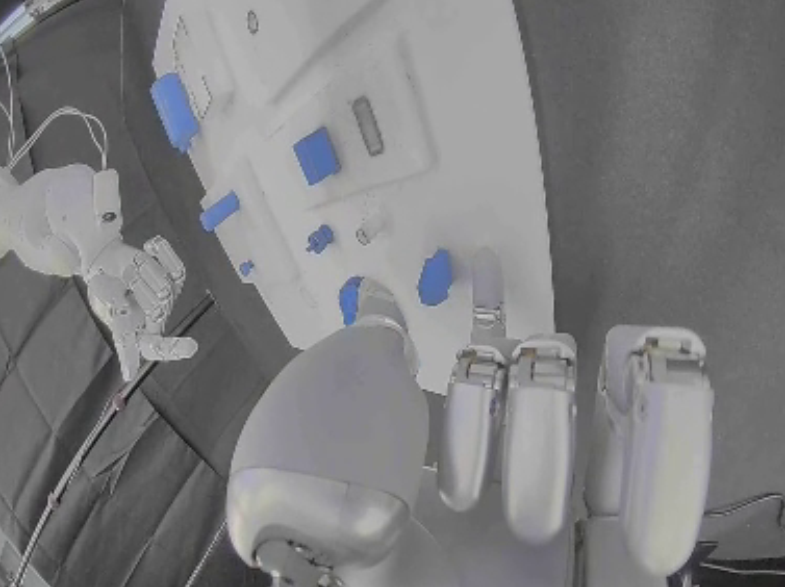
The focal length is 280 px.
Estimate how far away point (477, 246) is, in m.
0.150
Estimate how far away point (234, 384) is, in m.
1.090
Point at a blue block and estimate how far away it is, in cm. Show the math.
Pixel: (315, 152)
Edges: (308, 135), (325, 177)
Size in the image = sqrt((325 - 308)^2 + (177 - 135)^2) = 45 px
True size ≈ 2.2 cm
Depth = focal length * true size / size in the image = 280 * 2.2 / 45 = 13.7 cm
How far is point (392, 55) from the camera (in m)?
0.107
